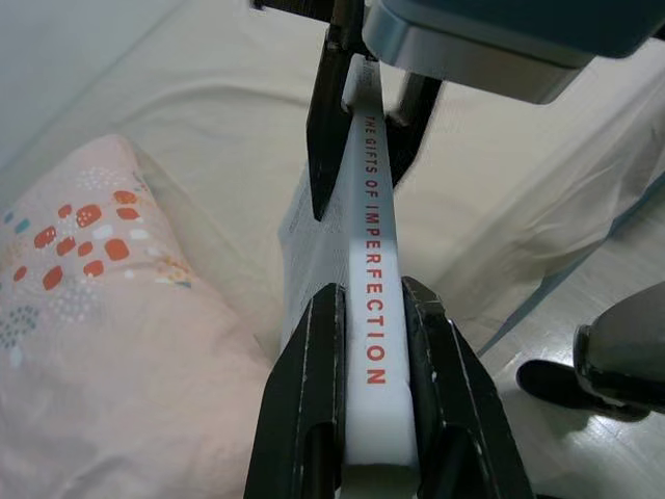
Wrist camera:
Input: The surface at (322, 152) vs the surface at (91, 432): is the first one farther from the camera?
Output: no
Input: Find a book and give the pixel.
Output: (371, 301)
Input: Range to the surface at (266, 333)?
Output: 46.4 centimeters
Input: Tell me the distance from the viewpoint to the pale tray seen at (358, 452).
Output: pale tray not found
